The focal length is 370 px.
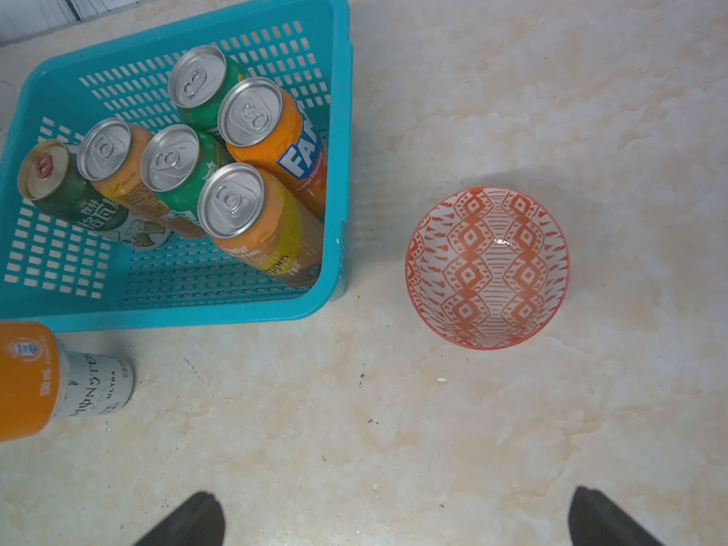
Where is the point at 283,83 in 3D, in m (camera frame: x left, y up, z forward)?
(0.078, 0.175, 0.381)

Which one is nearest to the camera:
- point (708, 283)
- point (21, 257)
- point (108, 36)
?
point (708, 283)

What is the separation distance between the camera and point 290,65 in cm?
36.5

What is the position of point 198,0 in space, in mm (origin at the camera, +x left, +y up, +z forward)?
(220, 343, 533)

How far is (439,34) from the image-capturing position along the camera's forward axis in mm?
385

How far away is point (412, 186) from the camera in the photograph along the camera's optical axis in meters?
0.353

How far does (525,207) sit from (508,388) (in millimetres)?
133

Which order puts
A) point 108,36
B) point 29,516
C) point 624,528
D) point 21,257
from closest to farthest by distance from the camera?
point 624,528, point 21,257, point 29,516, point 108,36

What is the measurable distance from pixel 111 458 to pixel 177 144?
0.307 meters

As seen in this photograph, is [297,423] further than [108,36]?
No

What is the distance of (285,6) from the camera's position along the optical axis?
1.064ft

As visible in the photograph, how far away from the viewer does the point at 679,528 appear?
224mm

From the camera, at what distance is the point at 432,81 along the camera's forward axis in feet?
1.228

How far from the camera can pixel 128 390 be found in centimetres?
40.0

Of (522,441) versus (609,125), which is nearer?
(522,441)

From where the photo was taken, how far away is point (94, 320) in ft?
1.005

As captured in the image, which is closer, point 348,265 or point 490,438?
point 490,438

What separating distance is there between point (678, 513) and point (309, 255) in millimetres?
321

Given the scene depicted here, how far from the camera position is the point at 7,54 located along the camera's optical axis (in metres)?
0.652

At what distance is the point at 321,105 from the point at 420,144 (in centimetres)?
11.2

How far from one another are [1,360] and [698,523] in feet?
1.550

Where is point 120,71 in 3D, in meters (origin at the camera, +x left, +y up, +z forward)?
(0.242, 0.189, 0.402)

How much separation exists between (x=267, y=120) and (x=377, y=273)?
0.148 meters
